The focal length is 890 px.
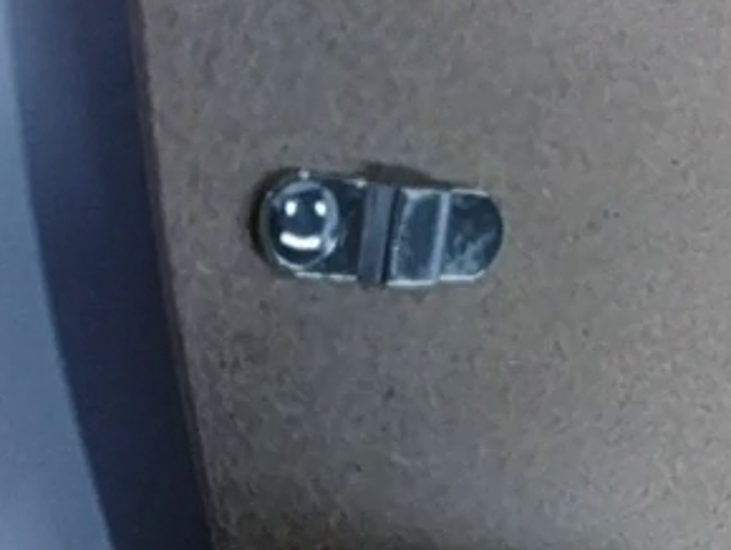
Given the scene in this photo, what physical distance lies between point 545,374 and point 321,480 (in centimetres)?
2.7

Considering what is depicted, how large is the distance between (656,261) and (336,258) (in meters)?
0.04

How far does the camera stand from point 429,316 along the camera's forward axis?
78 millimetres

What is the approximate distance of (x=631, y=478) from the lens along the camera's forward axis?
3.83 inches

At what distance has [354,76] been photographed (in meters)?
0.07

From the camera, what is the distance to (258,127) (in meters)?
0.07

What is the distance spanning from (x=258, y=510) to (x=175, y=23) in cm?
3.9

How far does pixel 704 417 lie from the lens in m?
0.10

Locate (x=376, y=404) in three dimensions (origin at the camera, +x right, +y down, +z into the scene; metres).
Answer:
(0.001, 0.011, 0.076)

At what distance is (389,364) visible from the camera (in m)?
0.08

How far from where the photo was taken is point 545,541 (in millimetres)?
90

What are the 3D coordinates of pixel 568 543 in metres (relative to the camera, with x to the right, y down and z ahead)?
(0.021, 0.029, 0.092)

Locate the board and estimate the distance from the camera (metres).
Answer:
(633, 129), 0.092 metres

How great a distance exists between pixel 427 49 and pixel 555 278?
1.05 inches

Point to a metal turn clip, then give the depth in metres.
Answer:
[376, 230], 0.073 metres

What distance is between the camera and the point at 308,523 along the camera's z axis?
0.242 ft
